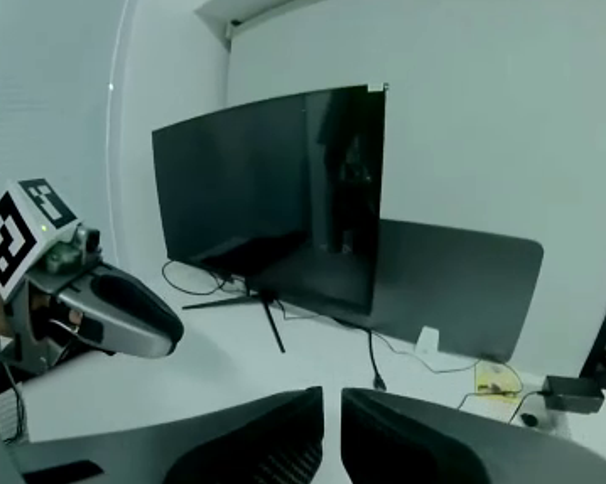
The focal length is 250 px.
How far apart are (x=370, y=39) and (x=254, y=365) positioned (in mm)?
885

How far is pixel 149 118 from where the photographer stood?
841mm

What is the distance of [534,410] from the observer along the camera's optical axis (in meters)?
0.260

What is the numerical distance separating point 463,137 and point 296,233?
0.478m

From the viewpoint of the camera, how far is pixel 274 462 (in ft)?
0.227

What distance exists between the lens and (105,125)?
2.413ft

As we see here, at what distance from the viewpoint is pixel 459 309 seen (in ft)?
1.312

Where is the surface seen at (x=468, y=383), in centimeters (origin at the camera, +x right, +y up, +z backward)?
(28.3, -24.3, -34.9)

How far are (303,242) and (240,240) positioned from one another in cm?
16.4

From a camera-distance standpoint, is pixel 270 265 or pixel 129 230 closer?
pixel 270 265

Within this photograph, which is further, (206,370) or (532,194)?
(532,194)

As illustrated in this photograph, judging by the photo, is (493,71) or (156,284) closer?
(493,71)

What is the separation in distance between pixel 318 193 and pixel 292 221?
0.247 ft

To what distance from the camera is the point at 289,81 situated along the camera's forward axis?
0.820m

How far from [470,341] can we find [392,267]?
207mm

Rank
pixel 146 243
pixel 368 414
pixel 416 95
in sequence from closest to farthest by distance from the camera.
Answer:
pixel 368 414, pixel 416 95, pixel 146 243

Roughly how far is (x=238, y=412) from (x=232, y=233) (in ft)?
1.684

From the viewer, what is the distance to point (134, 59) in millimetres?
743

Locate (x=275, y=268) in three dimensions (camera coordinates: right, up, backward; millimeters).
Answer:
(-55, -54, -514)

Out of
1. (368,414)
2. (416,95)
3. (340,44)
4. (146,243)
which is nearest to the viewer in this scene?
(368,414)

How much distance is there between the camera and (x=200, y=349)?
0.474 m

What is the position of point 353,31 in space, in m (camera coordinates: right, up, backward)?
(0.138, 0.645, -0.657)

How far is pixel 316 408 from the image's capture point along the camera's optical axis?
96mm
